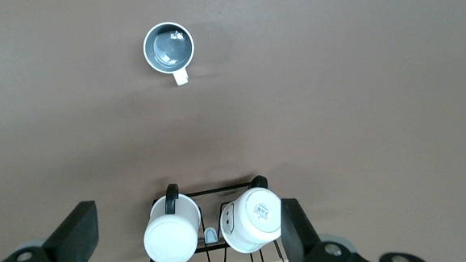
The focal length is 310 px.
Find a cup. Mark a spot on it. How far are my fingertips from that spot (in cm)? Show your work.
Where the fingertips would meet: pixel (189, 205), depth: about 16.4 cm
Cup: pixel (251, 218), depth: about 48.6 cm
Forward = object depth - fingertip depth = 48.6 - 16.4 = 32.2 cm
Right of the fingertips: about 7.6 cm
Down from the fingertips: about 13.9 cm
Total distance = sqrt(forward^2 + right^2 + down^2) = sqrt(32.2^2 + 7.6^2 + 13.9^2) = 35.9 cm
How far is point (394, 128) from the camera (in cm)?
63.1
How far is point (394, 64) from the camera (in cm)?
61.0
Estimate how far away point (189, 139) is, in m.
0.62
